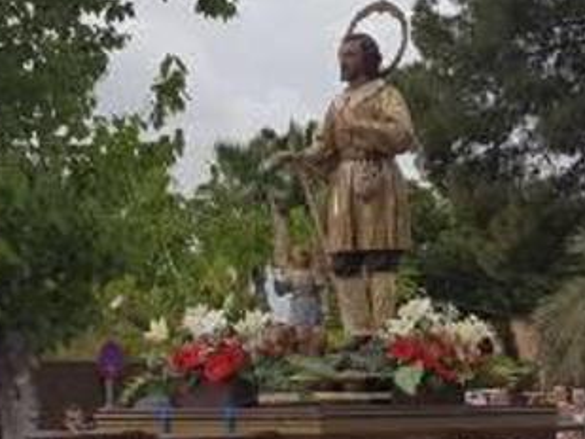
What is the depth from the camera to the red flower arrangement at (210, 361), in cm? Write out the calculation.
Opposite edges: (170, 364), (250, 359)
Actual span across the line of sight: about 34.6 cm
Span in the image = sqrt((250 - 170)^2 + (364 - 359)^2) = 80 px
Focal length: about 1820 px
Distance = focal length * actual span / span in the image = 1820 * 34.6 / 80 = 787.1 cm
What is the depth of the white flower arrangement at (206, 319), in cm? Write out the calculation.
Opposite edges: (180, 322), (230, 322)
Actual span across the line of sight: about 21.7 cm
Span in the image = 230 - 180 = 50 px
Distance = focal length * actual span / span in the image = 1820 * 21.7 / 50 = 789.9 cm
